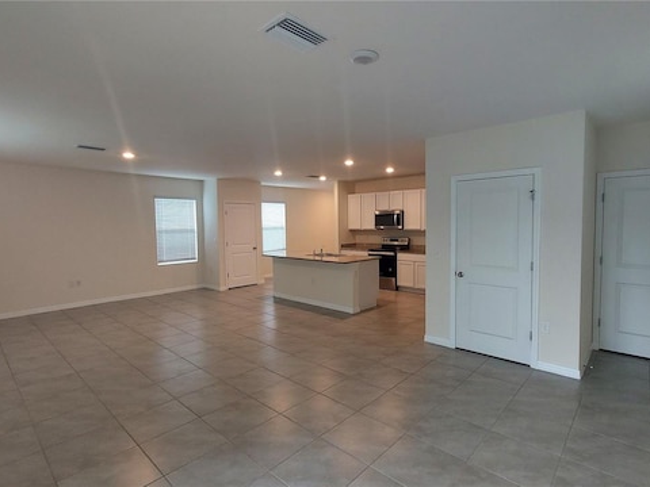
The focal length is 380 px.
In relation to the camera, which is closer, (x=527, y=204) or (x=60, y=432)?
(x=60, y=432)

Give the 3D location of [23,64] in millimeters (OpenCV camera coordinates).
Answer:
(-1911, -1140, 2432)

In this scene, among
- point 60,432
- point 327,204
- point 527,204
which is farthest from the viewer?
point 327,204

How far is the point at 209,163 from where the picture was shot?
240 inches

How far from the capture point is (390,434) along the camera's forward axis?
2.63 meters

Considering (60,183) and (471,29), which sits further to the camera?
(60,183)

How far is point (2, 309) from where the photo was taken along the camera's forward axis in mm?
6073

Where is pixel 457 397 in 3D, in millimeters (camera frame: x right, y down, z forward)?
(1120, 1302, 3161)

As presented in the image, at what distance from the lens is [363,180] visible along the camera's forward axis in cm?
879

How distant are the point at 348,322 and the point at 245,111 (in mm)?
3356

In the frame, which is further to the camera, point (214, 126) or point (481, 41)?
point (214, 126)

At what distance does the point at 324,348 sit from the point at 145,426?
2102mm

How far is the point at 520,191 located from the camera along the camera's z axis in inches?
148

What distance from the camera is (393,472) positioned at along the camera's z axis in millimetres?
2230

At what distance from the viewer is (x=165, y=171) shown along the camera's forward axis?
6993mm

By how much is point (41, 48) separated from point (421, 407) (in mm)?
3517

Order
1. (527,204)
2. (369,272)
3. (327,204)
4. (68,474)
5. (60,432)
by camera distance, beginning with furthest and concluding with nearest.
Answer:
(327,204) → (369,272) → (527,204) → (60,432) → (68,474)

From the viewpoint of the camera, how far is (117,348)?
4576mm

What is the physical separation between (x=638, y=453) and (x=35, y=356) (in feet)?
18.6

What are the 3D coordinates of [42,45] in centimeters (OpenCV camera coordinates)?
(-160, -113, 217)

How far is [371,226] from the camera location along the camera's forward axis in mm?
8463

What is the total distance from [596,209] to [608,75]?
1974 mm

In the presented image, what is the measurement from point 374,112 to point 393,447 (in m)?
2.72
